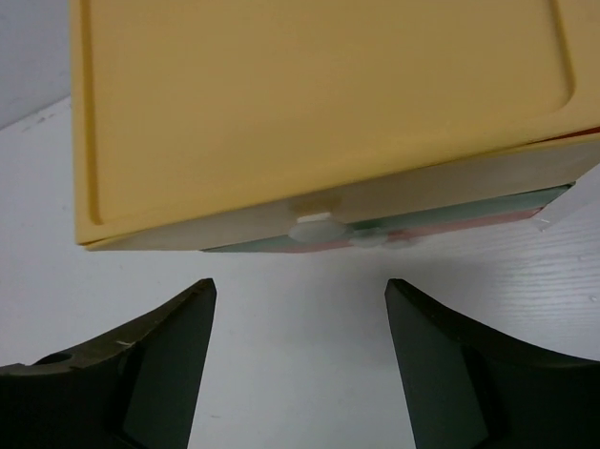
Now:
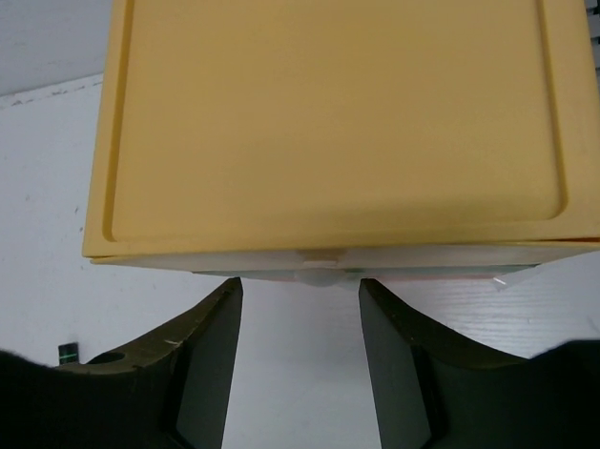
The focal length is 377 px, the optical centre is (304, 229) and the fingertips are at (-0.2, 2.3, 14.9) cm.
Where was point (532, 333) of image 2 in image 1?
[586, 271]
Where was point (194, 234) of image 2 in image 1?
[175, 203]
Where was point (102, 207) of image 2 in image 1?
[86, 192]
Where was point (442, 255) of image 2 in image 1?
[450, 184]
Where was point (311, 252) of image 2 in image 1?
[301, 202]
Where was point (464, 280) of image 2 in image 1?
[500, 224]
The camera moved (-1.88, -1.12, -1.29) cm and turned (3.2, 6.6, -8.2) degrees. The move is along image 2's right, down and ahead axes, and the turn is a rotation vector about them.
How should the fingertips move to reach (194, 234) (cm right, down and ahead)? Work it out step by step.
Same point in image 1: (175, 203)
Lens distortion: small
Without the rotation = (175, 203) rotated by (-3.2, -6.6, 8.2) degrees = (129, 201)
Shift in x = 129 − 194 = -65 px
Pixels from centre = 129 − 304 = -175 px
Depth = (focal length × move right − pixels from centre × move ahead) ÷ shift = (377 × (-1.88) − (-175) × (-1.29)) ÷ (-65) = (-708.76 − 225.75) ÷ (-65) = -934.51 ÷ (-65) = 14.4 cm
Right of the camera = (x − centre x) × depth ÷ focal length = (194 − 304) × 14.4 ÷ 377 = -4.2 cm
Down from the camera = (y − centre y) × depth ÷ focal length = (234 − 229) × 14.4 ÷ 377 = 0.2 cm
Offset = (right, down, depth) − fingertips = (-4.2, 0.2, 14.4) − (-0.2, 2.3, 14.9) = (-4.0, -2.1, -0.5) cm
Between the fingers? maybe
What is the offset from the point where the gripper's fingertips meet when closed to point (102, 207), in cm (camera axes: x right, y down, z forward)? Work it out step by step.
Same point in image 1: (86, 192)
Lens distortion: small
Without the rotation = (86, 192) rotated by (-3.2, -6.6, 8.2) degrees = (32, 175)
Shift in x = 32 − 102 = -70 px
Pixels from centre = 32 − 304 = -272 px
Depth = (focal length × move right − pixels from centre × move ahead) ÷ shift = (377 × (-1.88) − (-272) × (-1.29)) ÷ (-70) = (-708.76 − 350.88) ÷ (-70) = -1059.64 ÷ (-70) = 15.1 cm
Right of the camera = (x − centre x) × depth ÷ focal length = (102 − 304) × 15.1 ÷ 377 = -8.1 cm
Down from the camera = (y − centre y) × depth ÷ focal length = (207 − 229) × 15.1 ÷ 377 = -0.9 cm
Offset = (right, down, depth) − fingertips = (-8.1, -0.9, 15.1) − (-0.2, 2.3, 14.9) = (-7.9, -3.2, 0.2) cm
Between the fingers? no
